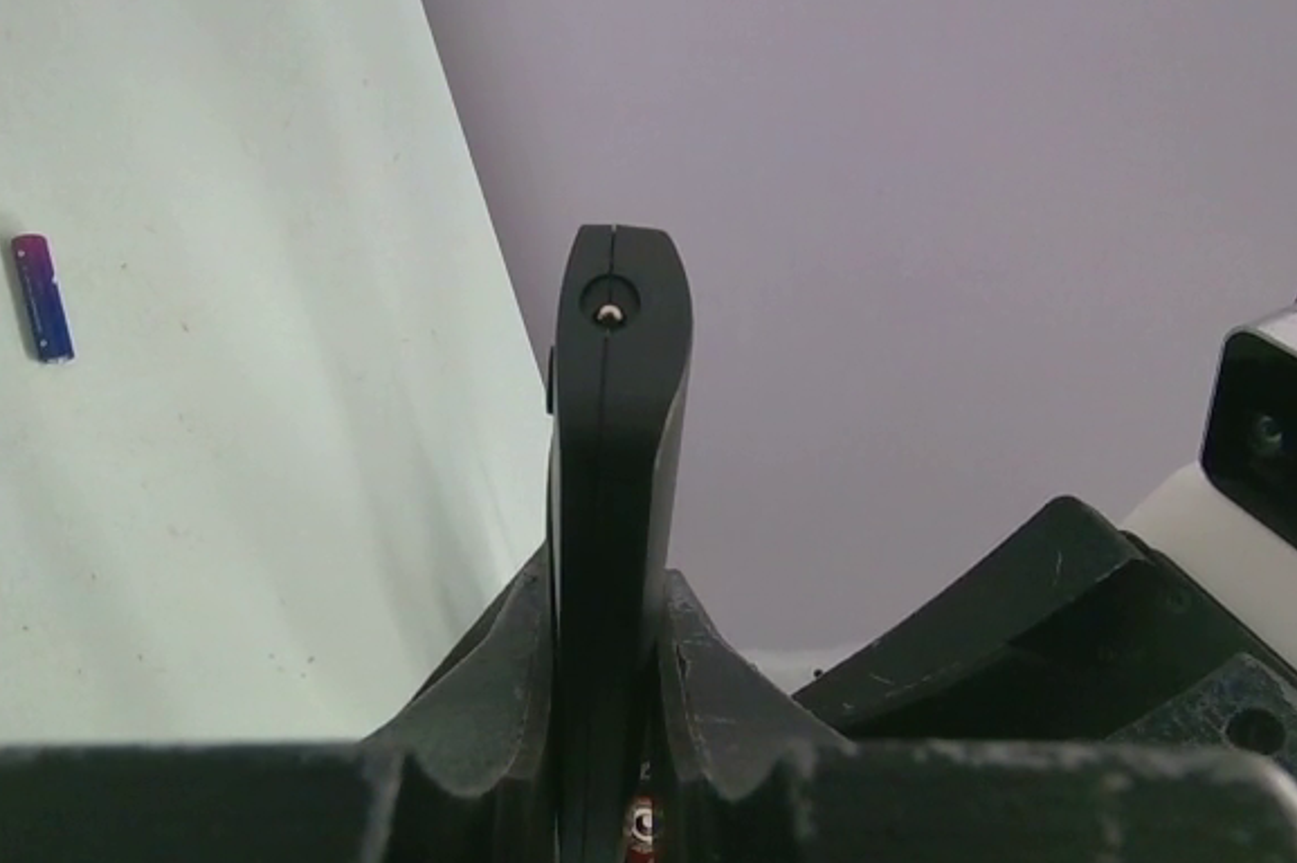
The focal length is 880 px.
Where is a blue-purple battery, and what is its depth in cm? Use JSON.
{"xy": [32, 248], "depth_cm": 29.9}
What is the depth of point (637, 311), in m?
0.090
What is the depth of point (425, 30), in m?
0.668
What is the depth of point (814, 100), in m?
0.692
